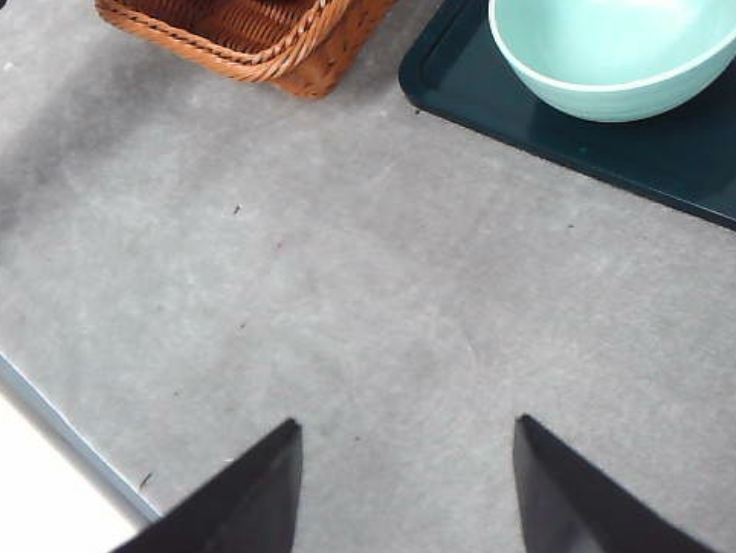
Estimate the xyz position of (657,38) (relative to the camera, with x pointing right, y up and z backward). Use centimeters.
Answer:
(14.7, 12.1, -34.4)

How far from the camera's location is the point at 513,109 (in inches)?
14.32

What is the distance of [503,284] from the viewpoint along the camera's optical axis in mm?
326

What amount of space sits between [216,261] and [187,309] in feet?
0.103

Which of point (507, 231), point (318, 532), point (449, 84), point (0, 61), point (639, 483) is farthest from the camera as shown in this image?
point (0, 61)

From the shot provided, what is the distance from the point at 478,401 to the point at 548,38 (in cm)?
19.0

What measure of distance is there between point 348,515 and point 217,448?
8.1cm

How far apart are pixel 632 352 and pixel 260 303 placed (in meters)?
0.193

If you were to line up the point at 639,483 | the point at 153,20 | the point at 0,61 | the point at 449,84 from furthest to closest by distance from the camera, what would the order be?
the point at 0,61 > the point at 153,20 > the point at 449,84 > the point at 639,483

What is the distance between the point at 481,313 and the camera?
32.4 centimetres

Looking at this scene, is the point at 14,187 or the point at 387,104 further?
the point at 14,187

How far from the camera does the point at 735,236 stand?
0.963 feet

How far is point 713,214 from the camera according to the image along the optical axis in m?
0.295

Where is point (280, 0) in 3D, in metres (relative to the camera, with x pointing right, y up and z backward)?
(-0.058, 0.182, -0.459)

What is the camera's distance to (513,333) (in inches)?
12.35

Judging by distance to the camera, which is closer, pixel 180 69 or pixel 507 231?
pixel 507 231

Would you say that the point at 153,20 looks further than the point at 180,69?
No

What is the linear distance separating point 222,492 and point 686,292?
0.829 ft

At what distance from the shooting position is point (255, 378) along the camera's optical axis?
0.358 metres

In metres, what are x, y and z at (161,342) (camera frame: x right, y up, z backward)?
(-0.115, -0.037, -0.392)

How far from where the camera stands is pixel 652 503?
0.264m

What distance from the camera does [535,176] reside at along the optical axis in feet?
1.133

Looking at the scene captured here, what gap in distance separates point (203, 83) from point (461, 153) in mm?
202
